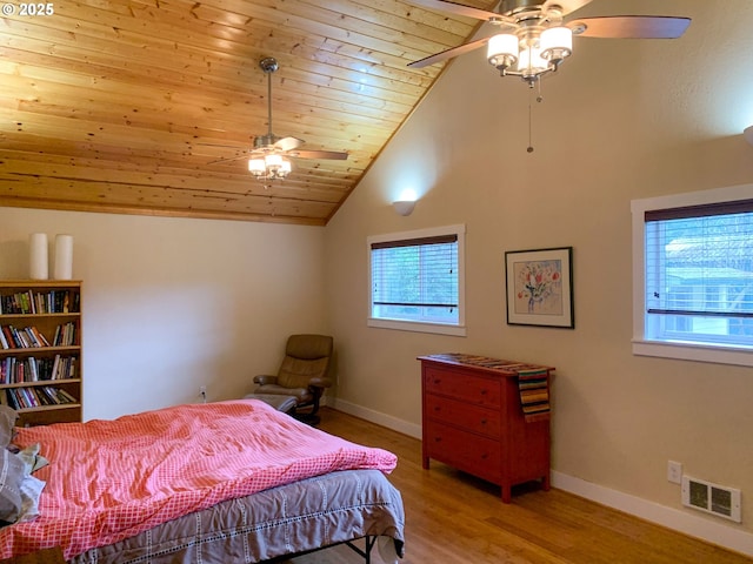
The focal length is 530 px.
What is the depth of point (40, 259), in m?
4.43
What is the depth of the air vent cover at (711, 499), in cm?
289.8
